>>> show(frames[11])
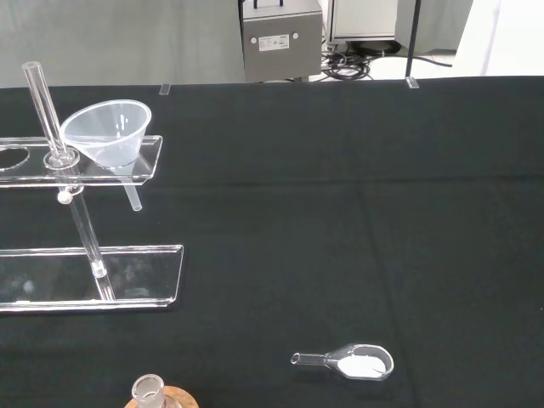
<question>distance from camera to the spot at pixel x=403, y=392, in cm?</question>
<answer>roughly 54.0cm</answer>
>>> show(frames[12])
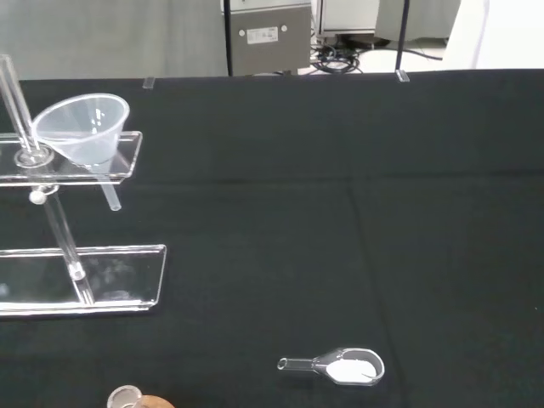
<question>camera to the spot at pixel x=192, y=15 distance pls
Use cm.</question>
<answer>roughly 158.0cm</answer>
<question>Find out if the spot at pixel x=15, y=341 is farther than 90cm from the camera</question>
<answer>no</answer>
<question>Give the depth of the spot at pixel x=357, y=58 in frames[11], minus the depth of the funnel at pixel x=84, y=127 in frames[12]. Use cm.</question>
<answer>209.6cm</answer>
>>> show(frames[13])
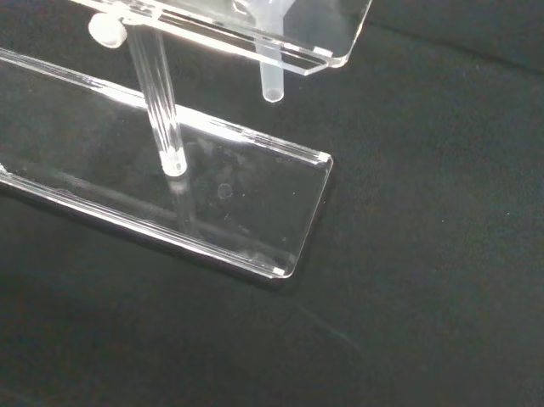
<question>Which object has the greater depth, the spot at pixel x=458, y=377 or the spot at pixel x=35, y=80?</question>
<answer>the spot at pixel x=35, y=80</answer>
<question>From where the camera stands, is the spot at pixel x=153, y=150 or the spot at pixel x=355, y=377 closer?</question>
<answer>the spot at pixel x=355, y=377</answer>
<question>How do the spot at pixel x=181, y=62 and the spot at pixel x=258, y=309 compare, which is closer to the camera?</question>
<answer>the spot at pixel x=258, y=309</answer>
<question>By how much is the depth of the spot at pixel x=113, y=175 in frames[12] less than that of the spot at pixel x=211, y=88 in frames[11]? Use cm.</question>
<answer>55.7cm</answer>
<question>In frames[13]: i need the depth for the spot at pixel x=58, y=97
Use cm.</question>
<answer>roughly 38.0cm</answer>
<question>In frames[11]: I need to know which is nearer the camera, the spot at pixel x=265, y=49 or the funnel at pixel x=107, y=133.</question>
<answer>the funnel at pixel x=107, y=133</answer>
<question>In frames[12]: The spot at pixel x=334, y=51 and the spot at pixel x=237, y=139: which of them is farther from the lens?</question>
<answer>the spot at pixel x=334, y=51</answer>
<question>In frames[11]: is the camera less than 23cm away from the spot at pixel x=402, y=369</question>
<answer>no</answer>
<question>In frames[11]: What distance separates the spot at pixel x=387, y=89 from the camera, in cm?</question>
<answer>roughly 104.1cm</answer>
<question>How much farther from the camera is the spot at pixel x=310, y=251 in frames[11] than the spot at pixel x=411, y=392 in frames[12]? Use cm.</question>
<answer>17.4cm</answer>
